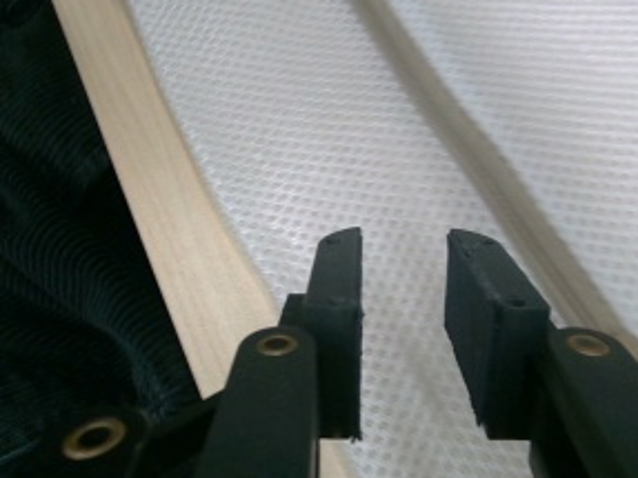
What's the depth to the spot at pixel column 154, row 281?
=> It's about 0.178 m away.
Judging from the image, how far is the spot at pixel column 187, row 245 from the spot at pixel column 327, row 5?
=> Somewhere around 0.102 m.
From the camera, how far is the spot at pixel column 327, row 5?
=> 0.179 m.
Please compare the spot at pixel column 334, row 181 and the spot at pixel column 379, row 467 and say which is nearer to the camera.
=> It's the spot at pixel column 379, row 467.
